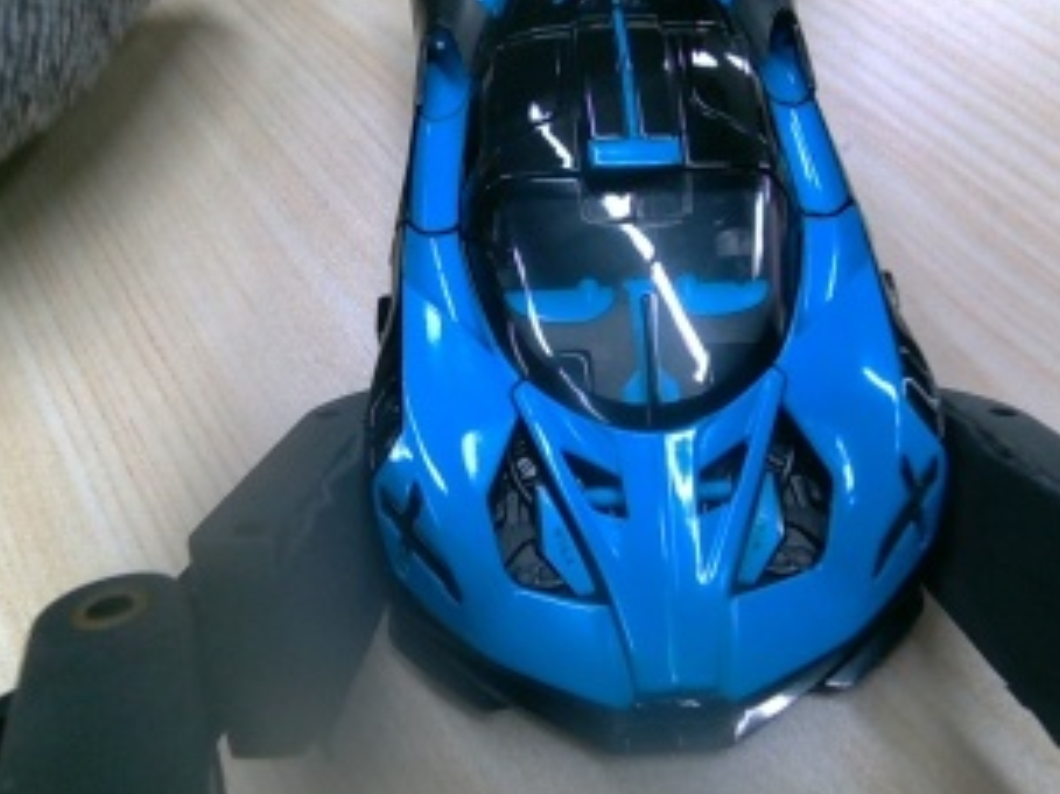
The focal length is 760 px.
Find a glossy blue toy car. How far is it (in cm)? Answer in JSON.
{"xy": [652, 417], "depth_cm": 7.8}
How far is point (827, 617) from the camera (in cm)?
7.3
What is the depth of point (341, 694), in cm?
7.5
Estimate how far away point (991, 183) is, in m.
0.14
